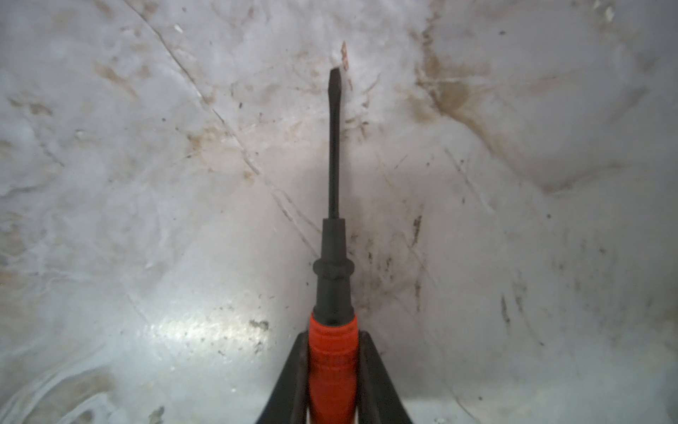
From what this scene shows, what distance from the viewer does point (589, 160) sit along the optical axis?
91mm

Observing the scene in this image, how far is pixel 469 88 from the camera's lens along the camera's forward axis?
0.292ft

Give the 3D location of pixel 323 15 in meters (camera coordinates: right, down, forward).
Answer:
(-0.004, -0.066, 0.087)

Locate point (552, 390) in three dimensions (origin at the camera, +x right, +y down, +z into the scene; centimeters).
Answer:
(9.0, 7.0, 9.8)

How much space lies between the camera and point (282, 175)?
0.09 meters

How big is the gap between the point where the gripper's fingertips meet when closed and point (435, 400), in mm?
50

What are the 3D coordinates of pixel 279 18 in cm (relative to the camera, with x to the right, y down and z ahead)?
(-2.0, -6.5, 8.7)

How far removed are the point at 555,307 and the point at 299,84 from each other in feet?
0.43

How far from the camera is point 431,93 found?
89 millimetres

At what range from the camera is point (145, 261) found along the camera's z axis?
0.310ft

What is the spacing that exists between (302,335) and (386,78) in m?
0.10

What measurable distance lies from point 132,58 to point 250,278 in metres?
0.09

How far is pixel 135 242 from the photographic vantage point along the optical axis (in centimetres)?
9.4

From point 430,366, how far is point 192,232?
0.11 m

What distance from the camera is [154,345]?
97mm

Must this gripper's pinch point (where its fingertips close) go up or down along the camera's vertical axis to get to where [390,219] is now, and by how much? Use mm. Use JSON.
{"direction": "up", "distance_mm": 47}

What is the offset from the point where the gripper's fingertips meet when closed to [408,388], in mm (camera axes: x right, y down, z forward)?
(32, 19, 4)

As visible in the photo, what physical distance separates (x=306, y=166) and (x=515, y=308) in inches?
3.90

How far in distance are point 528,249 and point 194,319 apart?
13.6 cm

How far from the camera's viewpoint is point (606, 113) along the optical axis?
0.09m

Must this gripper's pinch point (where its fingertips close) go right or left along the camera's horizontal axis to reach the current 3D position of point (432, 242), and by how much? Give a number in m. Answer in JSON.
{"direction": "right", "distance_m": 0.040}

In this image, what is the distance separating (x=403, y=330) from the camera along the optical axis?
0.317 feet
